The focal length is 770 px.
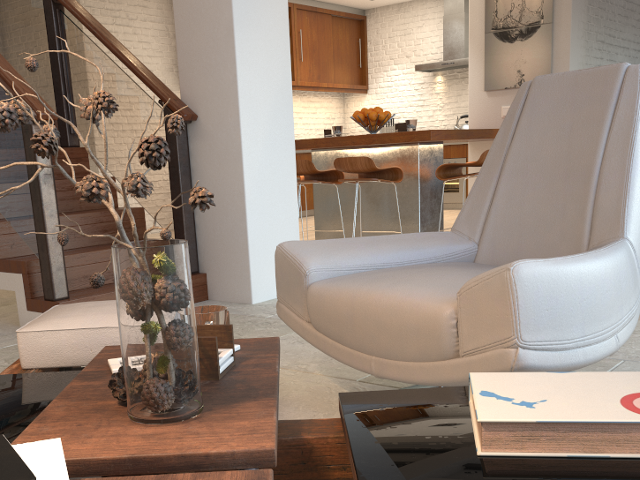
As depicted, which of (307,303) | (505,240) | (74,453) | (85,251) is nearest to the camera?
(74,453)

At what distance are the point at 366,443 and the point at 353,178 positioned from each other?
523 centimetres

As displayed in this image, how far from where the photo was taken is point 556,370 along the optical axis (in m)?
1.75

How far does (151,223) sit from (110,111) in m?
8.28

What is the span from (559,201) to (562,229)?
9 cm

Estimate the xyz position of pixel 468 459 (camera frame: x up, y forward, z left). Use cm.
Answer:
(-31, 108, -21)

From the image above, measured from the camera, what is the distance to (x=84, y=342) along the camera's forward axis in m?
1.87

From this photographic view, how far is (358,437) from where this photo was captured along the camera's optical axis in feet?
3.90

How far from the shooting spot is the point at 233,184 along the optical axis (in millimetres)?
4265

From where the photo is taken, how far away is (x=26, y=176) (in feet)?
12.5

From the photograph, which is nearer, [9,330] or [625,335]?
[625,335]

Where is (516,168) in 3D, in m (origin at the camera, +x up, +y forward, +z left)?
(0.22, 2.56, -0.63)

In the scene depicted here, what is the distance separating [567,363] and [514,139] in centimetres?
104

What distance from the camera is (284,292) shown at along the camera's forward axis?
2.43m

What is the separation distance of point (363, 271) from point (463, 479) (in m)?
1.46

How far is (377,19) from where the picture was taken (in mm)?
11681

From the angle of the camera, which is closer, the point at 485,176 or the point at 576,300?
the point at 576,300

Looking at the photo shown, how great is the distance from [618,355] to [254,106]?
7.58 feet

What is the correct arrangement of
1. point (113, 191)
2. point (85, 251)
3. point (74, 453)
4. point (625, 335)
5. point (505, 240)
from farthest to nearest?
point (113, 191) → point (85, 251) → point (505, 240) → point (625, 335) → point (74, 453)

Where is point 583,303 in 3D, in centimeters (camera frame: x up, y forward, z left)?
(-15, 180, -61)

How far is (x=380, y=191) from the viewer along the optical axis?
6186 millimetres

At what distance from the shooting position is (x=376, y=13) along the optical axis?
11684 mm
